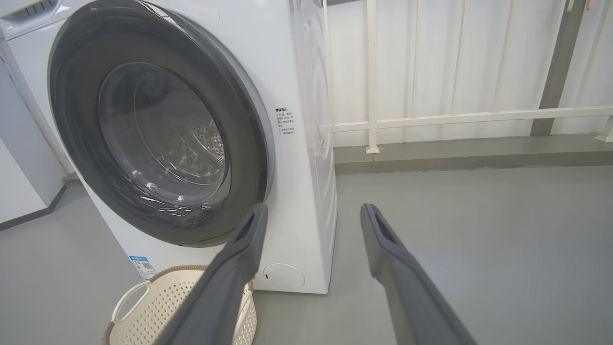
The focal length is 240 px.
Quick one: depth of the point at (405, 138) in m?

1.223 meters

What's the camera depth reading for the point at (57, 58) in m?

0.390 meters

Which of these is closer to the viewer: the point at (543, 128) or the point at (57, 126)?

the point at (57, 126)

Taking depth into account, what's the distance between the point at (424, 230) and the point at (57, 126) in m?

0.995 meters

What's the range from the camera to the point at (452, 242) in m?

0.714 meters

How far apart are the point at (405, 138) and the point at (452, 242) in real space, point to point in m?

0.644 meters

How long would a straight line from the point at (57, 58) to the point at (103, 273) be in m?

0.735 meters

